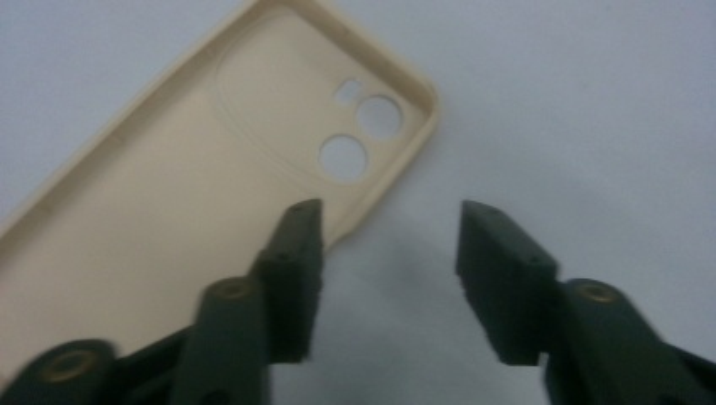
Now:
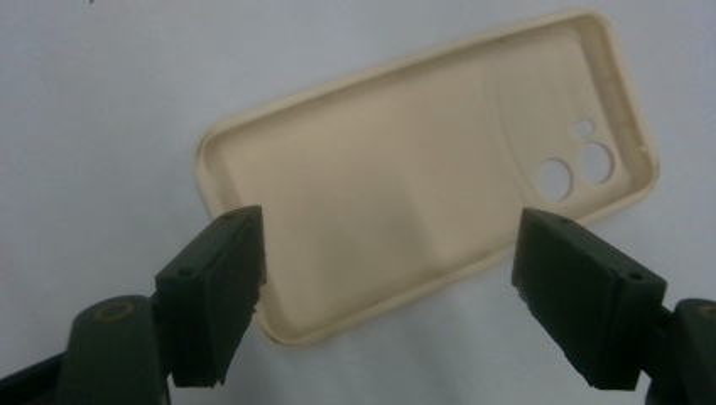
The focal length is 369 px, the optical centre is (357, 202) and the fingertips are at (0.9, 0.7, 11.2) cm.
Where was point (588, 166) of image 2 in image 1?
[375, 123]
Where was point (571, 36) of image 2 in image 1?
[285, 13]
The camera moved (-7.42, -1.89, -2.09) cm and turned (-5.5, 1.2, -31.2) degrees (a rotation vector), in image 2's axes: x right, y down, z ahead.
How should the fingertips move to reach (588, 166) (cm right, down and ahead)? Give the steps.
Match in image 1: (375, 123)
Lens distortion: small
Without the rotation = (375, 123) rotated by (5.5, -1.2, 31.2) degrees = (417, 106)
Parallax in x = 417 - 588 = -171 px
Pixels from centre = 417 - 357 = 60 px
Depth = (focal length * move right - pixels from centre * move ahead) / parallax = (369 * (-7.42) - 60 * (-2.09)) / (-171) = (-2737.98 - (-125.4)) / (-171) = -2612.58 / (-171) = 15.3 cm
Right of the camera = (x - centre x) * depth / focal length = (588 - 357) * 15.3 / 369 = 9.6 cm
Down from the camera = (y - centre y) * depth / focal length = (166 - 202) * 15.3 / 369 = -1.5 cm
From the fingertips = (right, down, depth) - fingertips = (9.6, -1.5, 15.3) - (0.9, 0.7, 11.2) = (8.7, -2.2, 4.1) cm
Between the fingers? no
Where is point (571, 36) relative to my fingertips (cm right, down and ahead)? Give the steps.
Match in image 1: (285, 13)
Lens distortion: small
Without the rotation = (285, 13) rotated by (5.5, -1.2, 31.2) degrees = (398, -46)
Parallax in x = 398 - 571 = -173 px
Pixels from centre = 398 - 357 = 41 px
Depth = (focal length * move right - pixels from centre * move ahead) / parallax = (369 * (-7.42) - 41 * (-2.09)) / (-173) = (-2737.98 - (-85.69)) / (-173) = -2652.29 / (-173) = 15.3 cm
Right of the camera ~ 9.0 cm
Down from the camera ~ -7.0 cm
From the fingertips = (right, down, depth) - fingertips = (9.0, -7.0, 15.3) - (0.9, 0.7, 11.2) = (8.1, -7.7, 4.1) cm
Between the fingers? no
